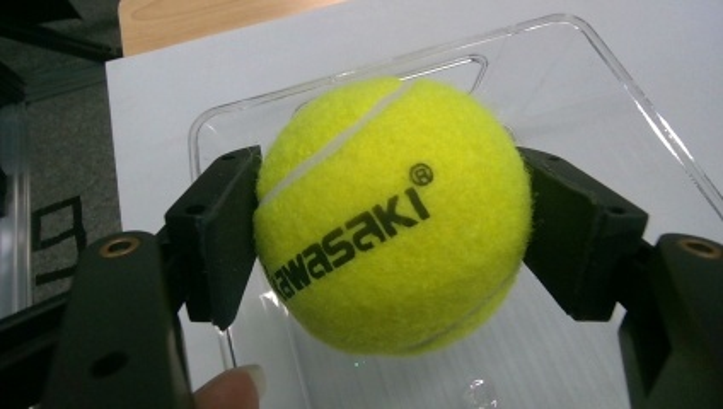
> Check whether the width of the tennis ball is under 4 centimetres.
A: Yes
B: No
B: No
